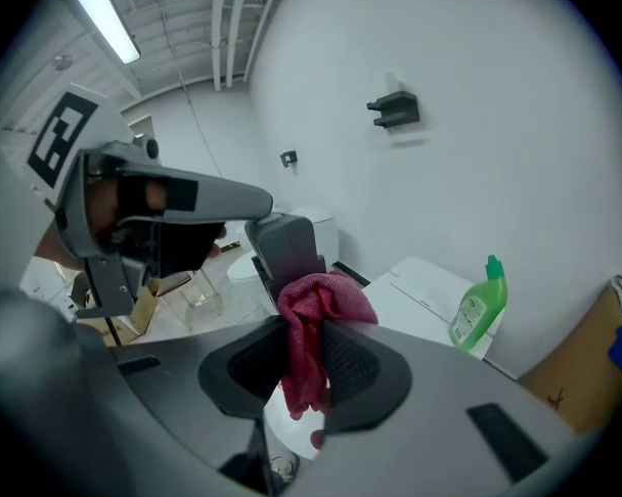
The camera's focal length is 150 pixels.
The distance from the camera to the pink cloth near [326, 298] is 0.09 metres.
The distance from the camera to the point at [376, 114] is 0.50 metres.
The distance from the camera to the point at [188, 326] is 1.07 metres.
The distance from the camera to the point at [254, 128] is 1.88 metres.
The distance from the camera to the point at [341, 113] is 0.65 metres.
